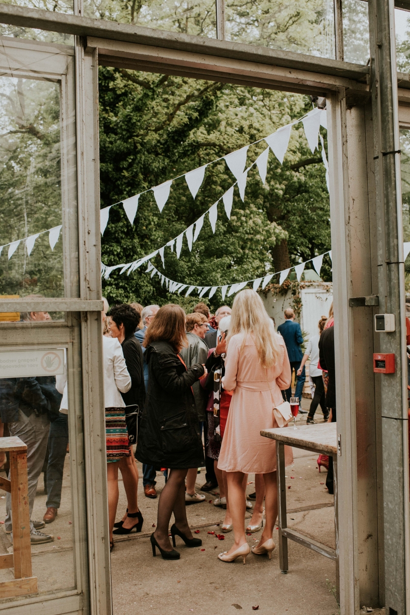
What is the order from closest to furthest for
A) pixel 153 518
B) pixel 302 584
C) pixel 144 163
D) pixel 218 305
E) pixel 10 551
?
pixel 10 551
pixel 302 584
pixel 153 518
pixel 144 163
pixel 218 305

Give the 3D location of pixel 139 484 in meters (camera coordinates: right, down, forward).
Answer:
(-0.72, 1.96, 6.44)

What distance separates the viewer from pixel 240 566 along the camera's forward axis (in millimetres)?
4161

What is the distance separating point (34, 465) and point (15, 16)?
188 centimetres

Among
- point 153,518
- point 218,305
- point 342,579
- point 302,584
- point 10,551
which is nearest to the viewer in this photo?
point 10,551

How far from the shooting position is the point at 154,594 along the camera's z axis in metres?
3.73

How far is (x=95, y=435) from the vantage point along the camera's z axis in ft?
8.61

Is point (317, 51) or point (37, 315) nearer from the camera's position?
point (37, 315)

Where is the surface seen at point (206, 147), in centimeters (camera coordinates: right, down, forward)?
(5, -488, 1790)

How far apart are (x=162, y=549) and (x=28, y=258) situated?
2708 millimetres

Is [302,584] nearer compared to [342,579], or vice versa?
[342,579]

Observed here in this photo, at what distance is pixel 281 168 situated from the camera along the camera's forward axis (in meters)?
19.1

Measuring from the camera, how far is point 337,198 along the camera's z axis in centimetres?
319

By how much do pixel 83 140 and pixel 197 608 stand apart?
109 inches

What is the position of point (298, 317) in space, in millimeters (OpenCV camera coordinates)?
(2725, 280, 17034)

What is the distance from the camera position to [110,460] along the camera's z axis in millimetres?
4249

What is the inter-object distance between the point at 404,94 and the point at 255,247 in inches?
649

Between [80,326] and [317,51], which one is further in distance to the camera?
[317,51]

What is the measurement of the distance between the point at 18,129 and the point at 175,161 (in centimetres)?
1473

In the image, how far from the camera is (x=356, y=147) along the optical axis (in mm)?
3234

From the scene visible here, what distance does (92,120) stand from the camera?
2626mm

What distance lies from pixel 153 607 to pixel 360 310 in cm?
219

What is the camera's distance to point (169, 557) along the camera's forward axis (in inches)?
169
